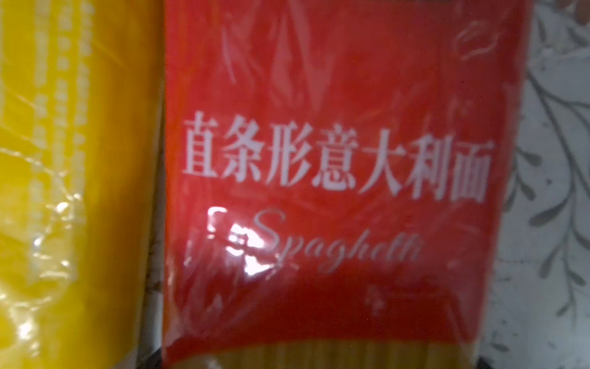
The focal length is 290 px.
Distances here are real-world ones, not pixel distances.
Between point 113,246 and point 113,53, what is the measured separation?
1.71 inches

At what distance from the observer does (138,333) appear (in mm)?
97

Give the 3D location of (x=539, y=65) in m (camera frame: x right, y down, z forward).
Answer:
(0.069, -0.032, 0.078)

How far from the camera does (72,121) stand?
2.69 inches

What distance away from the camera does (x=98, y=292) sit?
7.6cm

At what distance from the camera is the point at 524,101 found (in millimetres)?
80

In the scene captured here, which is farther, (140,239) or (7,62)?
(140,239)

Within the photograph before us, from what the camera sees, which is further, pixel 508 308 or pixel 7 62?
pixel 508 308

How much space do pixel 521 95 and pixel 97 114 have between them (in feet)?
0.359

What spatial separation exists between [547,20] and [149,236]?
0.419 feet

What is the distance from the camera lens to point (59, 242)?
72 mm

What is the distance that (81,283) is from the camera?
7.4 cm

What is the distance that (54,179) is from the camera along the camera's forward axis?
6.9 centimetres

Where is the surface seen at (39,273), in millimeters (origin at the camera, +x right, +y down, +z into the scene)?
(-60, 20, 72)

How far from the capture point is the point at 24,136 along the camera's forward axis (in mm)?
68

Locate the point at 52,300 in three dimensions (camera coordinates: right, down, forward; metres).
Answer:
(-0.058, 0.026, 0.074)

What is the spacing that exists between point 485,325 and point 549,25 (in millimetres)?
85

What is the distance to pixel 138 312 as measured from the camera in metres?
0.091
